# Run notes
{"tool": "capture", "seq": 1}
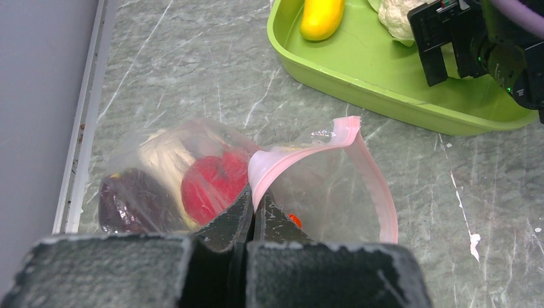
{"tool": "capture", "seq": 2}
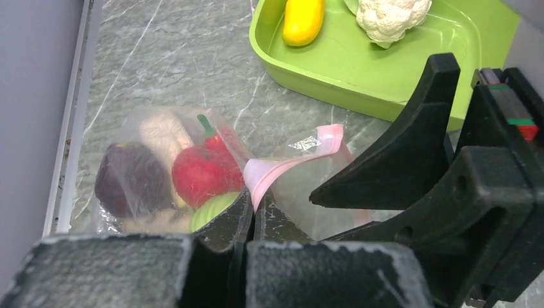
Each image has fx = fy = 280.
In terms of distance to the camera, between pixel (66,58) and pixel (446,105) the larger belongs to pixel (66,58).
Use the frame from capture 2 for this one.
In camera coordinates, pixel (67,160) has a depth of 41.5cm.
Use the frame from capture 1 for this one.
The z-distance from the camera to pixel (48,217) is 38.4cm.
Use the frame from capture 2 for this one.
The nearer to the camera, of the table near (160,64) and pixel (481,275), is pixel (481,275).
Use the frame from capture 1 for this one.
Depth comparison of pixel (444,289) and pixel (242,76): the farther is pixel (242,76).
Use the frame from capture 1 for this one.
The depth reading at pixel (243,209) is 10.2cm.
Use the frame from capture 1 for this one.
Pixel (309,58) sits 43.8cm from the camera.
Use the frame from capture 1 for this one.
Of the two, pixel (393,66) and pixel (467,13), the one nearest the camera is pixel (467,13).
